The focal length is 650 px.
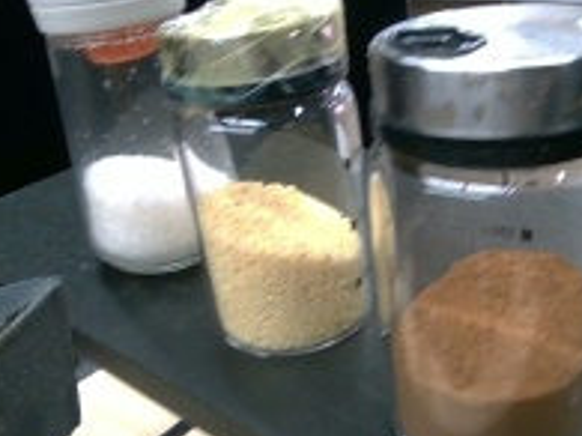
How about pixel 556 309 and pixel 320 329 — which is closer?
pixel 556 309

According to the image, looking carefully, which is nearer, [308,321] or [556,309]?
[556,309]

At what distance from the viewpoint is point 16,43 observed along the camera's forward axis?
38.18 inches

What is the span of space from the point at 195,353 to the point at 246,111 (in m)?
0.091

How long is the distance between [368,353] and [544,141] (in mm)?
114

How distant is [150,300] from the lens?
263 millimetres

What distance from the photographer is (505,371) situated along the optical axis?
0.475ft

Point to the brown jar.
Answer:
(502, 255)

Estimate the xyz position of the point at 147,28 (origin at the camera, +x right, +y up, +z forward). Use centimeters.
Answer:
(-5.1, 6.8, 24.2)

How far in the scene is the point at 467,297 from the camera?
14.1 cm

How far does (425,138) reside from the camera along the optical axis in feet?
0.421

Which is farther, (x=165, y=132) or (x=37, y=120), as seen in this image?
(x=37, y=120)

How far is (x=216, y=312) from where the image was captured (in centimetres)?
23.4

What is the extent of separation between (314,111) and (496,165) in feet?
0.244

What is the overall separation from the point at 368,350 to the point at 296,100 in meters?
0.087

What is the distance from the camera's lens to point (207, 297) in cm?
26.0

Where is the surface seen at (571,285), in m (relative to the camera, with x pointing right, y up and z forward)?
(0.061, -0.015, 0.137)

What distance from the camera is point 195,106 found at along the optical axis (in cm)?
18.8
